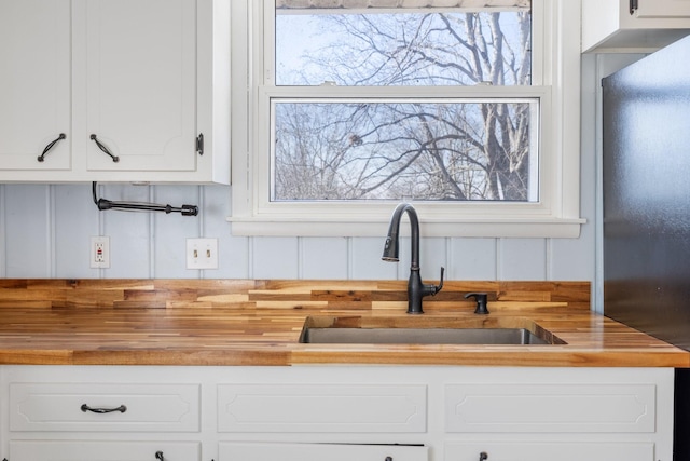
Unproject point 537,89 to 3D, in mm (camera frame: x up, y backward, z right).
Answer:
(495, -2137, 674)

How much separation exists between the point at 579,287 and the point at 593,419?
69 centimetres

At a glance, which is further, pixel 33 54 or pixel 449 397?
pixel 33 54

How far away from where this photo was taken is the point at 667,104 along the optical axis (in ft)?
5.12

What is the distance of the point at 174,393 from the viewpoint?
4.95 ft

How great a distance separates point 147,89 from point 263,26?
57 cm

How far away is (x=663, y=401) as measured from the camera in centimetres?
149

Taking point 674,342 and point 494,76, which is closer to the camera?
point 674,342

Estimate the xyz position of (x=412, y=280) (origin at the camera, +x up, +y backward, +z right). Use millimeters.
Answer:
(-163, -2004, 221)

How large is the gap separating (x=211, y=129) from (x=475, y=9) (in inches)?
41.6

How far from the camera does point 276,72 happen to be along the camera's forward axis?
2193mm

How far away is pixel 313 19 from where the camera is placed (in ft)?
7.22

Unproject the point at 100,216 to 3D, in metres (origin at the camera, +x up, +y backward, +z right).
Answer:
(0.05, -2.13, -0.85)

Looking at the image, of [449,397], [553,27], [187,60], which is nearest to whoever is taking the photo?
[449,397]

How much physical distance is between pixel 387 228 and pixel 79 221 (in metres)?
1.07

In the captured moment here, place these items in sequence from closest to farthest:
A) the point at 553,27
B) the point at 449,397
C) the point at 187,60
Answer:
the point at 449,397 < the point at 187,60 < the point at 553,27

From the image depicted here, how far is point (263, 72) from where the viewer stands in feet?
7.13

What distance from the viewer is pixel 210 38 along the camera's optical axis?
1795 millimetres

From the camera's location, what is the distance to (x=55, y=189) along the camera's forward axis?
2.13 metres

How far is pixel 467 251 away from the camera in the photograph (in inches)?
83.4

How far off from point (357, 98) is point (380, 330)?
32.3 inches

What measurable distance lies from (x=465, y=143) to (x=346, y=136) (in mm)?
425

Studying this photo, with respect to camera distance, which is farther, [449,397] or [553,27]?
[553,27]
